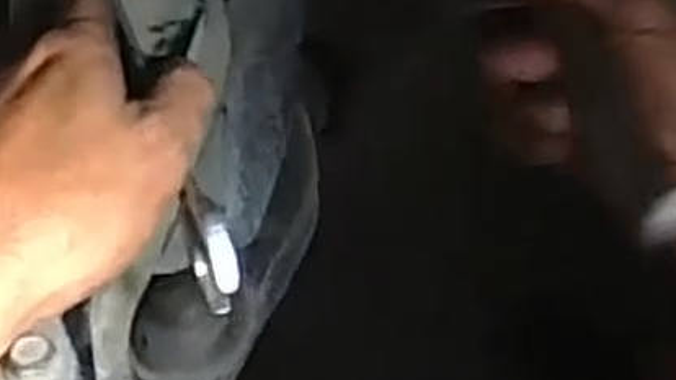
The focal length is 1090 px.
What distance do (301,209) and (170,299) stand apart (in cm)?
10.9

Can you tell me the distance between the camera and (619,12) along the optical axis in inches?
14.92

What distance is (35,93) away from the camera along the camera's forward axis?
321 mm

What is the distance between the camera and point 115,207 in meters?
0.32

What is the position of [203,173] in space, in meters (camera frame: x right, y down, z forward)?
(-0.058, -0.008, 0.483)

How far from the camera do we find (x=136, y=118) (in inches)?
13.06

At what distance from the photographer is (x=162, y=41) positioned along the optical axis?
41.1 centimetres

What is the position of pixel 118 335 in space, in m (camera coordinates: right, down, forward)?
(-0.072, 0.047, 0.373)

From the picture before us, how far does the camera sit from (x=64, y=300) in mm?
309

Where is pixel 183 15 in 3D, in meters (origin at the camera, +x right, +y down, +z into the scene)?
(-0.059, -0.067, 0.419)

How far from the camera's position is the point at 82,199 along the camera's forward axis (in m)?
0.31

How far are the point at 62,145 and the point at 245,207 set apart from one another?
0.19 metres

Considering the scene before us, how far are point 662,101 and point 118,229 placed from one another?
195mm

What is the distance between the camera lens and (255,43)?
509 millimetres

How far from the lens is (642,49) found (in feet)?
1.25
